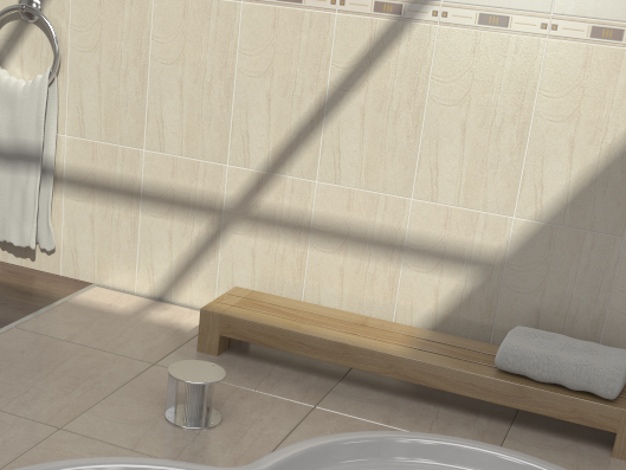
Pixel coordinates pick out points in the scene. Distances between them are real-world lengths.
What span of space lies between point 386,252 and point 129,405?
0.96 m

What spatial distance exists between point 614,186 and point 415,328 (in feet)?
2.25

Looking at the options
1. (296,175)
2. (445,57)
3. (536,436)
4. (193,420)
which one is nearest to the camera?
(193,420)

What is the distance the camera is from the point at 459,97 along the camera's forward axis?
307 cm

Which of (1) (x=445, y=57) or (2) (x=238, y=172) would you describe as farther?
(2) (x=238, y=172)

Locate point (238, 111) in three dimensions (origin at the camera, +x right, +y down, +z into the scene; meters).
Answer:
(-0.23, -0.38, 3.31)

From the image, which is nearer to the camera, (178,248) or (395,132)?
(395,132)

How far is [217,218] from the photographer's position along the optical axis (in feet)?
11.2

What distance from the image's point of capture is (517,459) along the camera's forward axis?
267 cm

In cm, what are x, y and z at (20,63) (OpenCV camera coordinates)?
(-99, -58, 354)

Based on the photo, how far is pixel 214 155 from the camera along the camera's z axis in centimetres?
337

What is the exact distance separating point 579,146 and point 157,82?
1.31 m

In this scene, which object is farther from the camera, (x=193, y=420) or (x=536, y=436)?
(x=536, y=436)

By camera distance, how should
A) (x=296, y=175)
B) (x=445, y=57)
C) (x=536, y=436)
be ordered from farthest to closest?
1. (x=296, y=175)
2. (x=445, y=57)
3. (x=536, y=436)

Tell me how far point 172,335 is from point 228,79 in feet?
2.67

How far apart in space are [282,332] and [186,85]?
0.88 metres

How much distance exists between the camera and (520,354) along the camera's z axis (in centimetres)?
285

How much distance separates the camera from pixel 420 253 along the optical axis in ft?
10.5

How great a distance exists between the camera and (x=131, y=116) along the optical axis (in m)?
3.44

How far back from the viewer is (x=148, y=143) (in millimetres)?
3439

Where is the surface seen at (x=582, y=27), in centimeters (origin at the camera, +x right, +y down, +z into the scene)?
(72, -55, 292)

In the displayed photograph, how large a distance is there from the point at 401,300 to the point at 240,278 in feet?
1.77

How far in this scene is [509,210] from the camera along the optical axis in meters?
3.09
